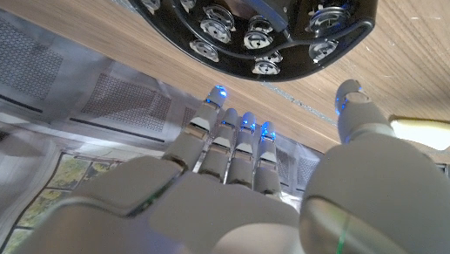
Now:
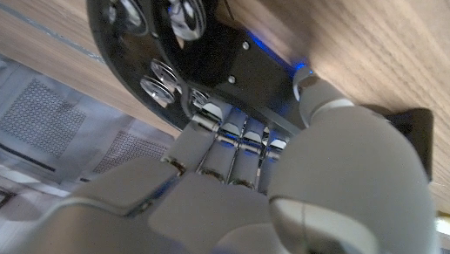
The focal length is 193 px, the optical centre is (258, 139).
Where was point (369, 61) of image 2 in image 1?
out of view
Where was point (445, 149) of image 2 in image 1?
[382, 26]
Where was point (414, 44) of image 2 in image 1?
out of view
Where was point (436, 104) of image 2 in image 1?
out of view
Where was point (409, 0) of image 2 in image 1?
out of view
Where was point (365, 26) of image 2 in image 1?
out of view
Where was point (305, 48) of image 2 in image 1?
out of view
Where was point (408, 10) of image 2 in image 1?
out of view
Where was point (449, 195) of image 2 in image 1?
[396, 89]
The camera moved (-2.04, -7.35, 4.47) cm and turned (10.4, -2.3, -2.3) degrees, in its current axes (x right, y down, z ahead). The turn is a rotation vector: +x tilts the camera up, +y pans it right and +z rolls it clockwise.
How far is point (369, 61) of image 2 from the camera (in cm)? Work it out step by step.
Match in image 1: out of view, so can't triangulate
Depth ~ 11.3 cm
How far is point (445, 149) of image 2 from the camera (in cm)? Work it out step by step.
Match in image 1: (382, 26)
Lens distortion: small, but non-square pixels can throw off triangulation
Depth ~ 16.4 cm
